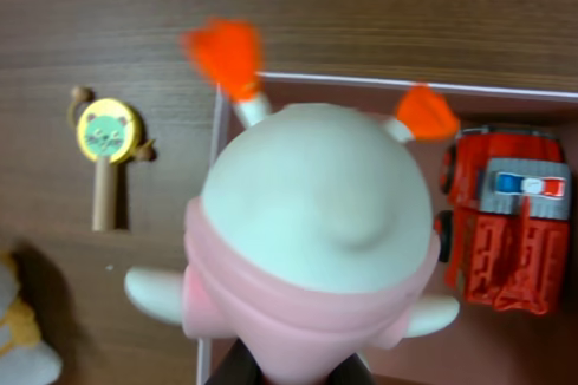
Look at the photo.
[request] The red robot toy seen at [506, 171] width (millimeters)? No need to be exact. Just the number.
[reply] 71
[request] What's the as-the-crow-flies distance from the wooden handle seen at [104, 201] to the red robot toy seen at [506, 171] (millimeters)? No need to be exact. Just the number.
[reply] 272
